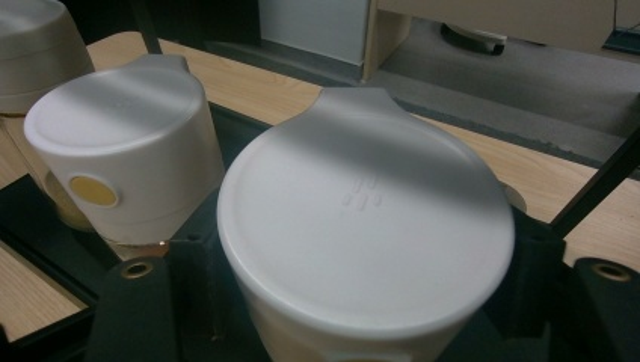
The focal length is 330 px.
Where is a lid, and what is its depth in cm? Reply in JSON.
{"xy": [366, 222], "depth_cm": 6.9}
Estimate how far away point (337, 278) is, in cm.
6.1
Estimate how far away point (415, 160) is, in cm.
8.1
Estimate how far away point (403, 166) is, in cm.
8.0
